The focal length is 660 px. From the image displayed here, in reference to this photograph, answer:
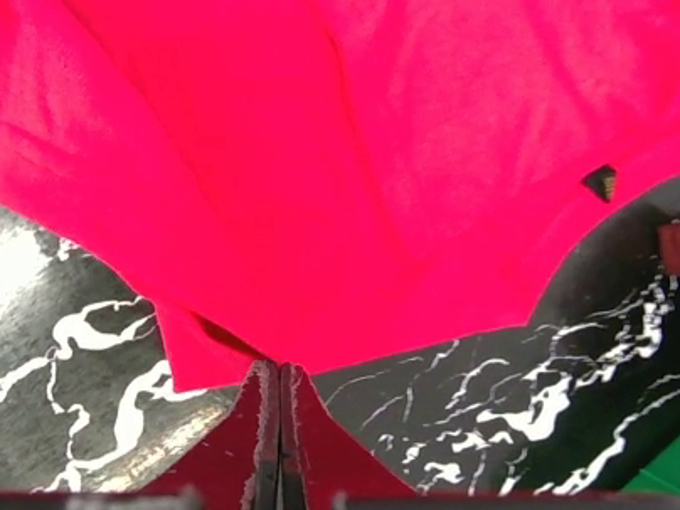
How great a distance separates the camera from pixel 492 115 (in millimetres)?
316

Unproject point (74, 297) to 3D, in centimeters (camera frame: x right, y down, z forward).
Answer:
(-10.8, 1.7, 26.1)

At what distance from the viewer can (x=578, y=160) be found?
0.34 m

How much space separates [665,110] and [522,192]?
80mm

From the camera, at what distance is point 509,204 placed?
0.33 m

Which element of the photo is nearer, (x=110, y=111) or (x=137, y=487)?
(x=137, y=487)

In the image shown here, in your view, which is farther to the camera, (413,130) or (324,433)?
(413,130)

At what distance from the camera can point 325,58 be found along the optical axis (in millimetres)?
284

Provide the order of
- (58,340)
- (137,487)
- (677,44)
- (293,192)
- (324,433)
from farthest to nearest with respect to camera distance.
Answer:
(677,44) > (293,192) > (58,340) > (324,433) > (137,487)

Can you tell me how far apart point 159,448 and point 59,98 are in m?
0.15

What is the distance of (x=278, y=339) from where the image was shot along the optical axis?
0.959ft

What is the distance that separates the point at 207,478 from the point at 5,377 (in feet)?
0.69

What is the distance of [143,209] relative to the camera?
24.6 centimetres

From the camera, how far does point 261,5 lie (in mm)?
272

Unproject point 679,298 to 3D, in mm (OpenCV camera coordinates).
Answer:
(192, 25, 388)

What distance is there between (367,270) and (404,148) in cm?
5.7

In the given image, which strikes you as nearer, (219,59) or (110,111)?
(110,111)

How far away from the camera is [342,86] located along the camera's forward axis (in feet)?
0.94

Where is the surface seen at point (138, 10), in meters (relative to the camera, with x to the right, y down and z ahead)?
(-0.078, -0.095, 0.255)

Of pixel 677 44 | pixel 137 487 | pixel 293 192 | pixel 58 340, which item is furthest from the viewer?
pixel 677 44

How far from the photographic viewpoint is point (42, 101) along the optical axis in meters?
0.23

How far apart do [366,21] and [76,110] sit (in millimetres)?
127

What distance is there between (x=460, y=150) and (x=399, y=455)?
0.15m
